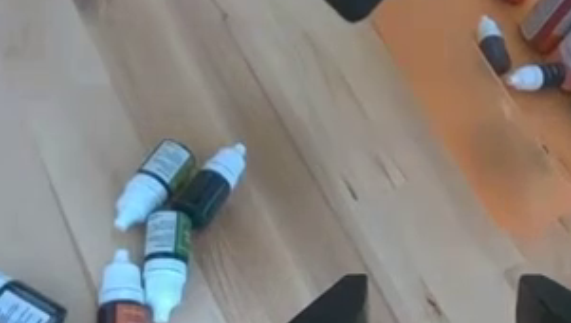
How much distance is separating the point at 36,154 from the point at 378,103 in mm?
189

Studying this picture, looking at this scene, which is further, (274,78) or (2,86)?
(274,78)

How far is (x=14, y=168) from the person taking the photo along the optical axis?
0.297 m

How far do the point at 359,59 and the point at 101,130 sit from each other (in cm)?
16.4

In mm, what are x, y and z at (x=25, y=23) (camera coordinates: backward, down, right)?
(-341, -69, -129)

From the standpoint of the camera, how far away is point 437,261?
329mm

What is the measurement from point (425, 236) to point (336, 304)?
256mm

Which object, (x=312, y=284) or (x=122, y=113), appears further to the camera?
(x=122, y=113)

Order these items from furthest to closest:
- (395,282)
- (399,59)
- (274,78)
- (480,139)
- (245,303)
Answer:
(399,59) → (274,78) → (480,139) → (395,282) → (245,303)

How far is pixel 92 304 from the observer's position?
272 mm

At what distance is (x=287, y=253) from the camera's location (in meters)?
0.308

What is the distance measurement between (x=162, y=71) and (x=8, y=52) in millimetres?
72

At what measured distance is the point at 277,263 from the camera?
0.304 meters

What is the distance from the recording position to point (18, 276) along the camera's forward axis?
10.68 inches

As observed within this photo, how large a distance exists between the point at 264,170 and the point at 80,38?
11.7 cm

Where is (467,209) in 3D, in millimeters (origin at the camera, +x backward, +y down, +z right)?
(-354, 29, 108)

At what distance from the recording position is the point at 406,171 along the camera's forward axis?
357 millimetres

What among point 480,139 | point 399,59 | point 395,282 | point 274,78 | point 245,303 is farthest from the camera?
point 399,59

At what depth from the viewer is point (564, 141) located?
0.410 meters

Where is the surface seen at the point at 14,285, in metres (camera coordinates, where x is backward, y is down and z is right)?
(-0.252, 0.048, -0.102)

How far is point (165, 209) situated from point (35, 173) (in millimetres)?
60

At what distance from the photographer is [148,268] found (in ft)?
0.890

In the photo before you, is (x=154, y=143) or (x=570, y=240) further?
(x=570, y=240)
